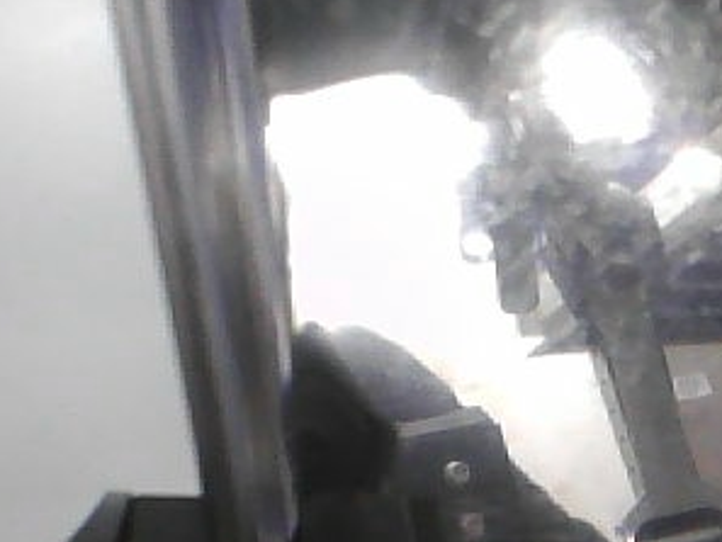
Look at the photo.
| pixel (x=521, y=271) observed depth | 0.258 m |
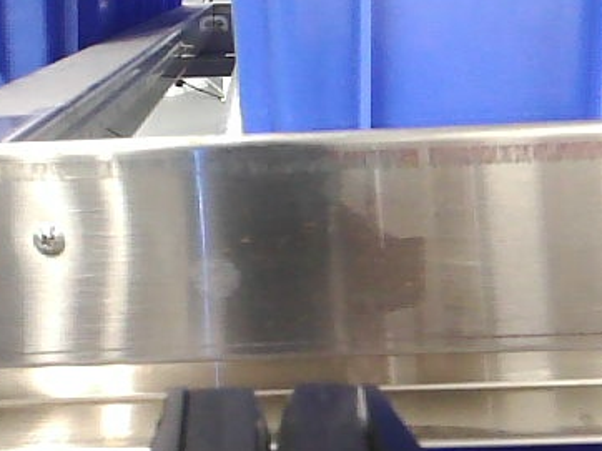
| pixel (x=137, y=245) observed depth | 0.228 m |
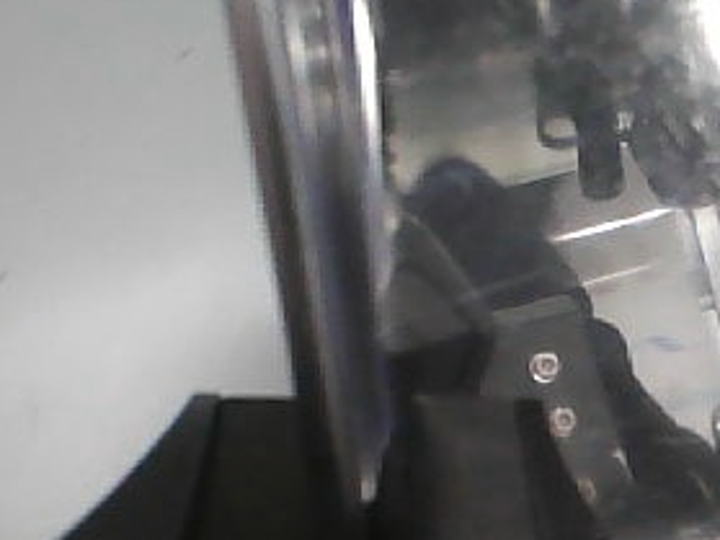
| pixel (x=40, y=50) observed depth | 1.017 m |
